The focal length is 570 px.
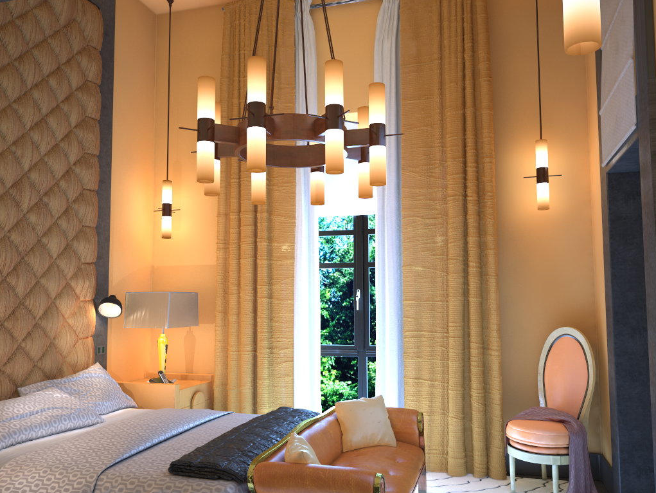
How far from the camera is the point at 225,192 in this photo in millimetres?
5142

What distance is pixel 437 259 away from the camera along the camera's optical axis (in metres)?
4.60

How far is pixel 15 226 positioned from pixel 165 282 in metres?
1.75

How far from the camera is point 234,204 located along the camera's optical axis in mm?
5056

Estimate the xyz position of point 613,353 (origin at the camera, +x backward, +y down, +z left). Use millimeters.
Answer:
(-3571, 673, -1799)

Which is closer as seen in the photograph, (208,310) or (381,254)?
(381,254)

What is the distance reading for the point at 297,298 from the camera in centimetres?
487

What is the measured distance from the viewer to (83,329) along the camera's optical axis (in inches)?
174

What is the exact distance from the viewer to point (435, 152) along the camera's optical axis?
4.67 metres

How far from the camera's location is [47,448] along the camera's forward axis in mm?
3032

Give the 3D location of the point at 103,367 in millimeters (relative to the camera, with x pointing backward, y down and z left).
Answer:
(-4671, 997, 1846)

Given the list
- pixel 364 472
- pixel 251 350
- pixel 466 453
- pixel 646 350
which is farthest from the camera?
pixel 251 350

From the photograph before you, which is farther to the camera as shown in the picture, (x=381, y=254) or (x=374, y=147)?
(x=381, y=254)

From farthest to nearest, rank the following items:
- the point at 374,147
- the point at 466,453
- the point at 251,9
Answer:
the point at 251,9, the point at 466,453, the point at 374,147

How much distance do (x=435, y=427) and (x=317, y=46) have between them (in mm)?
3449

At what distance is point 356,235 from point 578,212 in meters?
1.86

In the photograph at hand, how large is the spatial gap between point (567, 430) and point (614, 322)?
2.58 ft

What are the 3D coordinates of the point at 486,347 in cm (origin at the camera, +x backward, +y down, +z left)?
(-442, 79, -123)

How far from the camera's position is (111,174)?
495cm

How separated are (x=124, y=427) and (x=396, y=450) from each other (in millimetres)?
1659

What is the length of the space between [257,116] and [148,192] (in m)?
3.17

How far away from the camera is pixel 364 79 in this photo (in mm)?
5051
